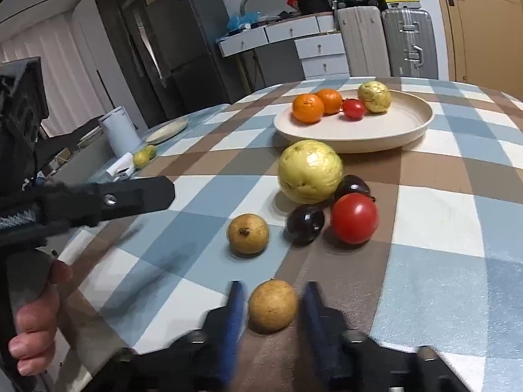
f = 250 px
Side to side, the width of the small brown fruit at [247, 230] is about 3 cm.
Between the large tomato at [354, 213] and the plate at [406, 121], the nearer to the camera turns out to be the large tomato.
